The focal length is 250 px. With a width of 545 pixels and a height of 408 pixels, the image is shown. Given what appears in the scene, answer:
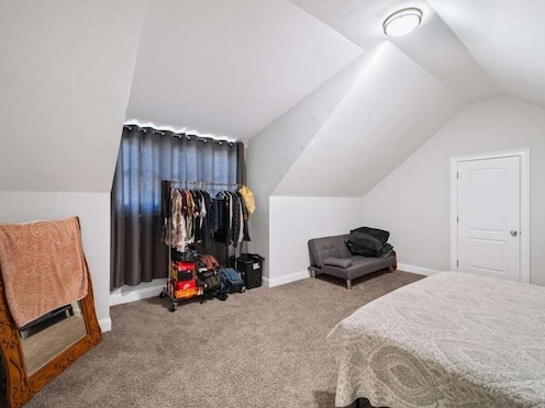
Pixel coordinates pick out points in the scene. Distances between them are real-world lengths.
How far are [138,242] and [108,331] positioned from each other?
101 centimetres

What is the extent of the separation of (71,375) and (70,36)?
2263 mm

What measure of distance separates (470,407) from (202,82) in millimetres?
2795

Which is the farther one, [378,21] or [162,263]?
[162,263]

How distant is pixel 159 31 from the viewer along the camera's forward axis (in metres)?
1.77

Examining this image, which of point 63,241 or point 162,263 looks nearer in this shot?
point 63,241

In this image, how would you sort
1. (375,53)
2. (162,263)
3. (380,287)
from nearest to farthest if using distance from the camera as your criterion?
1. (375,53)
2. (162,263)
3. (380,287)

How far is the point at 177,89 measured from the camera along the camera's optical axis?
2379 mm

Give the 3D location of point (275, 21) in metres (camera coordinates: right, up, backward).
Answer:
(0.00, 1.38, -1.89)

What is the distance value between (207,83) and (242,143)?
1479 millimetres

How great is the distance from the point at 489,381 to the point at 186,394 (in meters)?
1.60

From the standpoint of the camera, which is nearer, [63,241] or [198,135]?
[63,241]

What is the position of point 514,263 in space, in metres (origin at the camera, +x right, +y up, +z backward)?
(3.28, -0.82, -3.83)

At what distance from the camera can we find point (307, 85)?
111 inches

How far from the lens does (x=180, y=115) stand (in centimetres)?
283

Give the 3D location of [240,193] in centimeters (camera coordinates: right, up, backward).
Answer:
(-50, 15, -357)

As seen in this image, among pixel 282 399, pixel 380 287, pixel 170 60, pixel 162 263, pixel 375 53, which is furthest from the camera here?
pixel 380 287

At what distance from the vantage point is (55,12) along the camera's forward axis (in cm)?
123

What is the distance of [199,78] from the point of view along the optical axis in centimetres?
231

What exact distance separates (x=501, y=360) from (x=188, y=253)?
2.77m

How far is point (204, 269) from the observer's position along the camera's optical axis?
3047 millimetres

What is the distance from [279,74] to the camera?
2519 mm

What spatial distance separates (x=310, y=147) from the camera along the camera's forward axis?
3.17 meters
